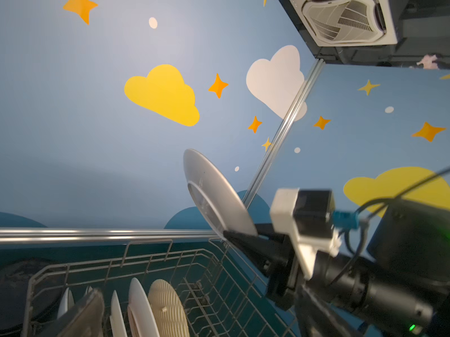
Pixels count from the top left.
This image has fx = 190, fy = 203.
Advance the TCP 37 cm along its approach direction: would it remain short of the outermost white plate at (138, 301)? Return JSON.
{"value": false}
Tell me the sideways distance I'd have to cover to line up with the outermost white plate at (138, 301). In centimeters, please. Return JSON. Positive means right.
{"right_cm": -11.2}
